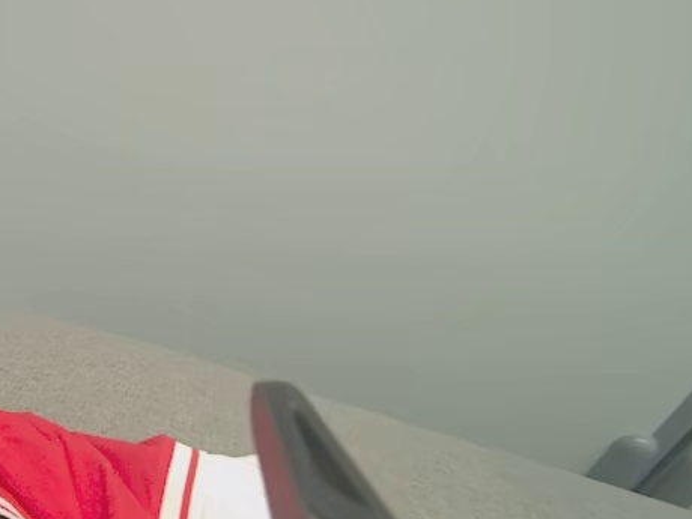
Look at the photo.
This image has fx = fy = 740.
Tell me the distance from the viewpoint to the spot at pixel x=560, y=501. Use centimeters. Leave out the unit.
46.3

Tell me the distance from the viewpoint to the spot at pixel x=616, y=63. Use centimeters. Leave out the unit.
62.3

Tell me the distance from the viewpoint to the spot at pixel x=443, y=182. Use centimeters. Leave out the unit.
66.3

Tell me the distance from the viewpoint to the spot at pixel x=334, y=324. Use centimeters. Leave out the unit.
72.9

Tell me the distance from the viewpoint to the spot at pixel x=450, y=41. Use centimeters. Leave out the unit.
60.6

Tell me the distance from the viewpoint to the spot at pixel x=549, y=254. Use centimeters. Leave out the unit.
70.0

